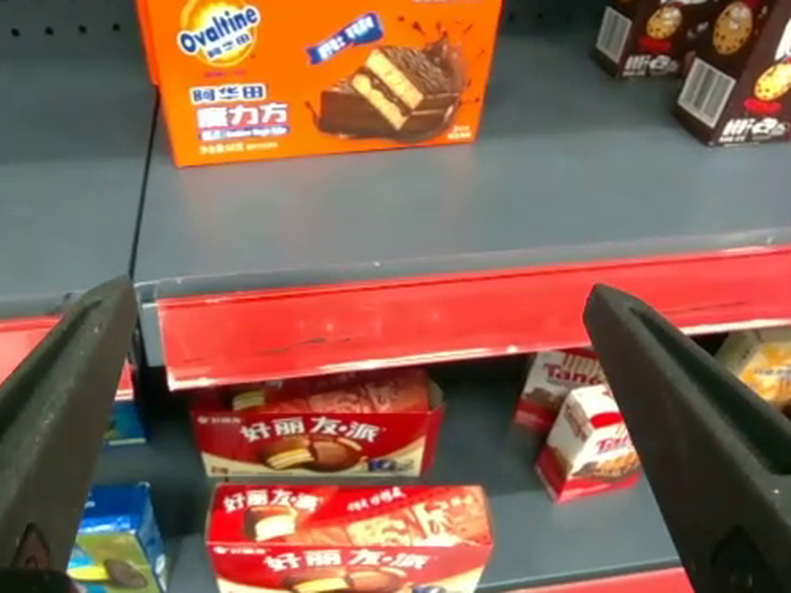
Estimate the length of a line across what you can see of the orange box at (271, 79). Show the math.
Actual span ≈ 16.2 cm
Endpoints: (153, 79), (488, 79)
Span in pixels = 488 - 153 = 335 px
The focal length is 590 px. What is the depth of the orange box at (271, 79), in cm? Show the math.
Distance = focal length * actual span / span in pixels = 590 * 16.2 / 335 = 28.5 cm
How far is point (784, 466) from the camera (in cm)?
8.0
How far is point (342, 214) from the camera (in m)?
0.272
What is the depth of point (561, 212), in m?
0.275
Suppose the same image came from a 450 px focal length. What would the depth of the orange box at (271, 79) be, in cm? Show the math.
Distance = focal length * actual span / span in pixels = 450 * 16.2 / 335 = 21.8 cm
